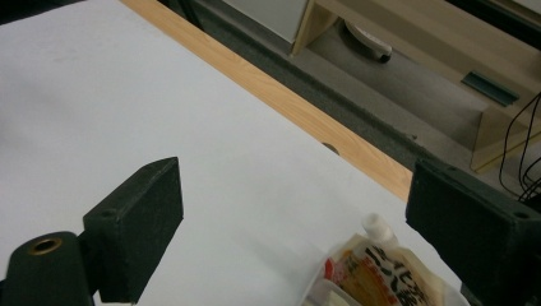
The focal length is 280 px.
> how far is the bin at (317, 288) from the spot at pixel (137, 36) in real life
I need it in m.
0.515m.
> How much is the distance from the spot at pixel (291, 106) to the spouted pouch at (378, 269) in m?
0.337m.
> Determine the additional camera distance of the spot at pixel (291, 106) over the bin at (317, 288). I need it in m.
0.236m.
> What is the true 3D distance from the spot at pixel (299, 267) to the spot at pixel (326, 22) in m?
1.728m.
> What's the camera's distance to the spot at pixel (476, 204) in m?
0.069m.
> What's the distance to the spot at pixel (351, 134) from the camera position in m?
0.521m.
